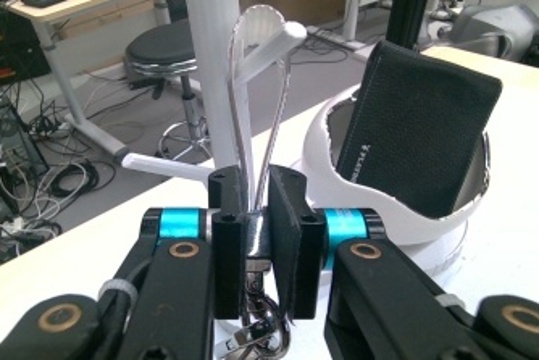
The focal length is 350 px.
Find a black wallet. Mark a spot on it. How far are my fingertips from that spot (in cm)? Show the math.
Where the fingertips would meet: at (252, 217), depth ≈ 11.4 cm
Black wallet: at (425, 100), depth ≈ 23.9 cm
Ahead = object depth - fingertip depth = 23.9 - 11.4 = 12.5 cm
Right of the fingertips ≈ 12.9 cm
Down from the fingertips ≈ -7.1 cm
Straight-line distance = √(ahead² + right² + down²) = √(12.5² + 12.9² + (-7.1)²) = 19.3 cm
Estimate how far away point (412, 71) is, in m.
0.23
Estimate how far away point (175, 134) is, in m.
1.56
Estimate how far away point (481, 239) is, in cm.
29.4
